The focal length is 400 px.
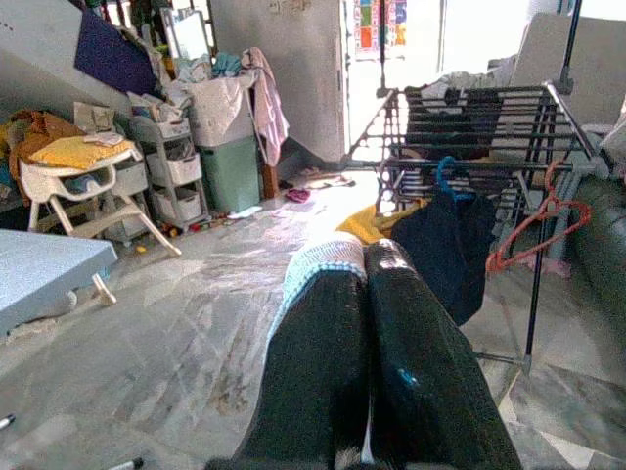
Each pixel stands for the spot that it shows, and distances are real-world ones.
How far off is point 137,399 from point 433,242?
113.7 centimetres

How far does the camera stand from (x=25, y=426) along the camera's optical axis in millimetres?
1277

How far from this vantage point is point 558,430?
3.683ft

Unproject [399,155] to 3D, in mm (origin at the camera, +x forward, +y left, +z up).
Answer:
(1202, -260, 226)

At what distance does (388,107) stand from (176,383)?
3.914ft

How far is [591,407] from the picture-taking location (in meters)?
1.176

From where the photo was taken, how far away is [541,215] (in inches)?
31.25

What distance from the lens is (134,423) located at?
125.1cm

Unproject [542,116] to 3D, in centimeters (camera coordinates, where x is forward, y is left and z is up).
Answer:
(115.3, -67.1, 33.3)

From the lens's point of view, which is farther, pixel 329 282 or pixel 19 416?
pixel 19 416

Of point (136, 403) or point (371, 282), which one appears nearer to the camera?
point (371, 282)

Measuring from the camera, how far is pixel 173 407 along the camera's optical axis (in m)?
1.296

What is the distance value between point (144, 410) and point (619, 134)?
1.815 meters

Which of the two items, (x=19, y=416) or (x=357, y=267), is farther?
(x=19, y=416)

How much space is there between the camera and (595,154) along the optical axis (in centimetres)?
82.0

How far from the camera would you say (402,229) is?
0.852 m
